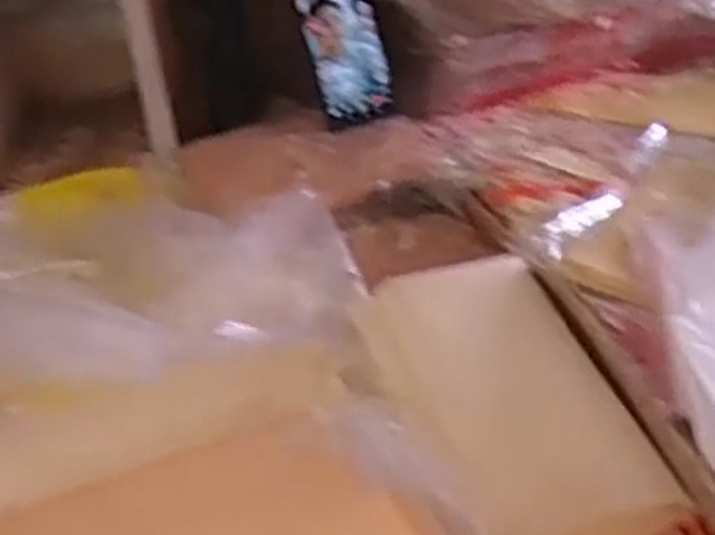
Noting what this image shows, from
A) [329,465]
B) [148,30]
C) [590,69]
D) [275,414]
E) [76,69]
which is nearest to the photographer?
[329,465]

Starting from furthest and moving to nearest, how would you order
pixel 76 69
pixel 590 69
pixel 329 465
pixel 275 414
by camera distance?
pixel 76 69 > pixel 590 69 > pixel 275 414 > pixel 329 465

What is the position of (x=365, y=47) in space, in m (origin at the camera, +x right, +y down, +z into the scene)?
(0.008, -0.218, 0.977)

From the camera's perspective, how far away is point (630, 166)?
0.88m

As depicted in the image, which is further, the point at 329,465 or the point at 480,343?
the point at 480,343

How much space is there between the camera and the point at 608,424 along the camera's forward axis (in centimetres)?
61.4

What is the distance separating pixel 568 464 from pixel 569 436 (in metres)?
0.02

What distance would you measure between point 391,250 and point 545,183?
15.0 cm

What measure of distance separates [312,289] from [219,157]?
22.2cm

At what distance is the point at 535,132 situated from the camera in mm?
969

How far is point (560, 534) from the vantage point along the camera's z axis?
0.57 meters

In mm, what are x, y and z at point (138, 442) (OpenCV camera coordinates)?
(-148, 118, 665)

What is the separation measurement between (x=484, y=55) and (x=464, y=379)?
1.337 feet

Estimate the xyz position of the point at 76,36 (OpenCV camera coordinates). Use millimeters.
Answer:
(-349, -287, 1222)

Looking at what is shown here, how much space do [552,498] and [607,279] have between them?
7.71 inches

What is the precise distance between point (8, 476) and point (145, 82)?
42.8 cm

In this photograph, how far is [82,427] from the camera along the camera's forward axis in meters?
0.68

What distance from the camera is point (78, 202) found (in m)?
0.95

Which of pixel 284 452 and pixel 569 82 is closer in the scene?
pixel 284 452

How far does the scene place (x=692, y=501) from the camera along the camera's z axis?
54.9 cm

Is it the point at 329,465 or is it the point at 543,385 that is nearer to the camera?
the point at 329,465

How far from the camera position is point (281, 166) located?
924 millimetres

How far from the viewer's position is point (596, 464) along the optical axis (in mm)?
595
